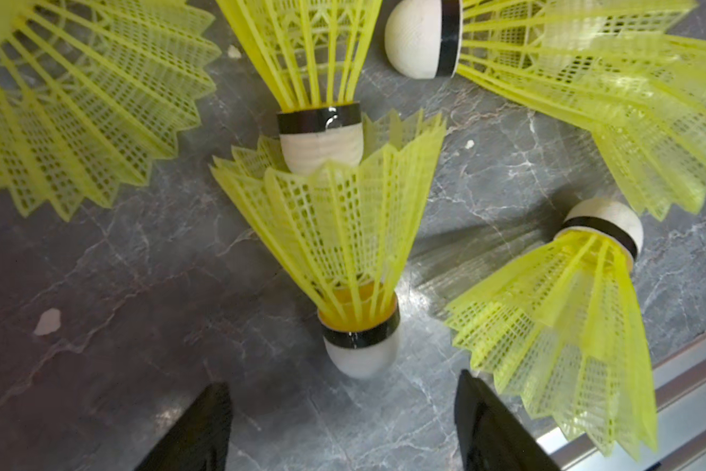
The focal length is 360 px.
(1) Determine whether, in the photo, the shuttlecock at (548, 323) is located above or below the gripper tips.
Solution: Above
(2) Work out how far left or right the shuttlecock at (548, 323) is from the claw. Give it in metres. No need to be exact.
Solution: Right by 0.06 meters
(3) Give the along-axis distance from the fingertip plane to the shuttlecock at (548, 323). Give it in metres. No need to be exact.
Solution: 0.01 meters
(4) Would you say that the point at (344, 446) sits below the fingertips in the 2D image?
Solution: Yes
